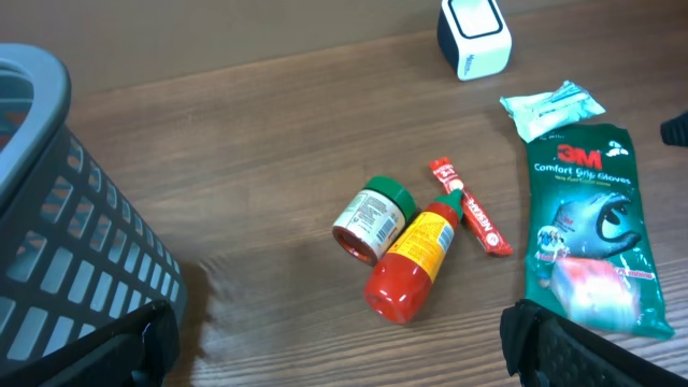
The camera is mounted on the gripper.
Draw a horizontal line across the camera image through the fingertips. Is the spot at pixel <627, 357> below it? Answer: Yes
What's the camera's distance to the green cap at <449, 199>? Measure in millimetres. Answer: 423 mm
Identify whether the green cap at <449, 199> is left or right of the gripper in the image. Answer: Right
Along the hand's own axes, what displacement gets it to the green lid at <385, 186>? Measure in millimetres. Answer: Right: 46 mm, then down: 94 mm, then forward: 288 mm
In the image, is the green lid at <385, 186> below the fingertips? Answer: No
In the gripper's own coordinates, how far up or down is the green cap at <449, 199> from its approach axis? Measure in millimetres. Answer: Down: 119 mm
